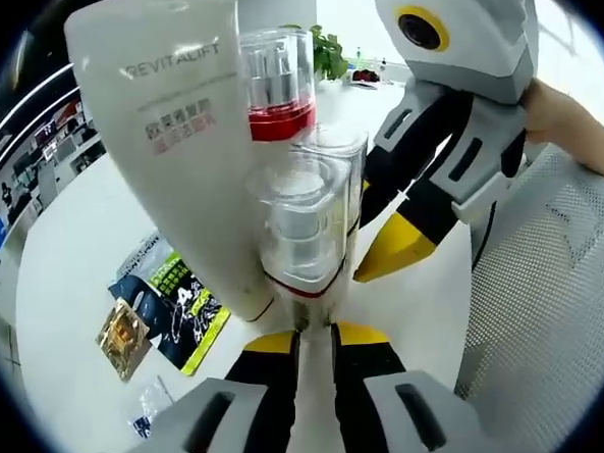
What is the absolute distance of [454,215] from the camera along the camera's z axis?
8.0cm

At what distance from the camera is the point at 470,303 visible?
13.7 cm

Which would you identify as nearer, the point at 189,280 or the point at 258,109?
the point at 258,109

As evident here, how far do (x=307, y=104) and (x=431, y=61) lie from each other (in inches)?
2.93

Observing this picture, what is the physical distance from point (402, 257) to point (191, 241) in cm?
9.1

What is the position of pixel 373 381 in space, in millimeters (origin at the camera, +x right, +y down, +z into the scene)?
(22, 50, 54)

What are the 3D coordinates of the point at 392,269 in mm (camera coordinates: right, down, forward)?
(45, 22, 100)

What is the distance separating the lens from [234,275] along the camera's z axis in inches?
3.51

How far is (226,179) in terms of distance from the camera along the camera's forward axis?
69 millimetres

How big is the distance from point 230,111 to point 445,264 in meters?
0.21

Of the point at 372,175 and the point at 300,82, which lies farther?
the point at 372,175

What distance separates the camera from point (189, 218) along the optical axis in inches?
2.44

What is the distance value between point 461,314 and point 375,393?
0.14 m

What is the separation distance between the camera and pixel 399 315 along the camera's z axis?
0.469 feet

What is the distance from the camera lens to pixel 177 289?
0.17 meters

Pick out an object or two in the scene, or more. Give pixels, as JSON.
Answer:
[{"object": "clear-capped bottle", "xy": [303, 227]}]

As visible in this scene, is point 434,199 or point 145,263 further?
point 145,263

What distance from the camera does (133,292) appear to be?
6.37 inches
